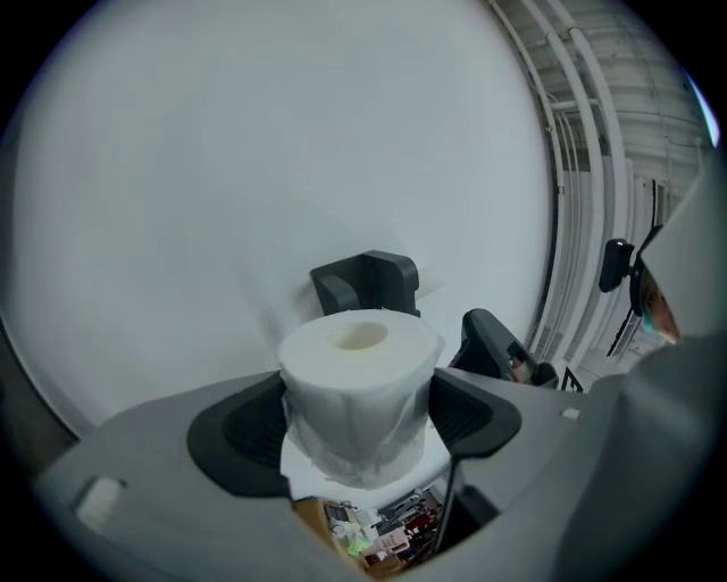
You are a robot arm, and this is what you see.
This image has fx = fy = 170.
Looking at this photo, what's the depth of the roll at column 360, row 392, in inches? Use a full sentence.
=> The distance between the lens and the roll at column 360, row 392 is 2.2 inches.
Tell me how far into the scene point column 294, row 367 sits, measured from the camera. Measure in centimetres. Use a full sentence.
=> The estimated depth of point column 294, row 367 from the camera is 6.5 centimetres.
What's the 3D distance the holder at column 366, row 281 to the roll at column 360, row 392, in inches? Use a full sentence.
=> A straight line from the holder at column 366, row 281 to the roll at column 360, row 392 would be 7.9 inches long.
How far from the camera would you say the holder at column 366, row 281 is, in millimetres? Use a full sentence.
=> The holder at column 366, row 281 sits 250 millimetres from the camera.
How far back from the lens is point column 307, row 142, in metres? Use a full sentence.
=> From the lens, point column 307, row 142 is about 0.170 metres away.
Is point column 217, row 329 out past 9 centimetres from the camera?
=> Yes.
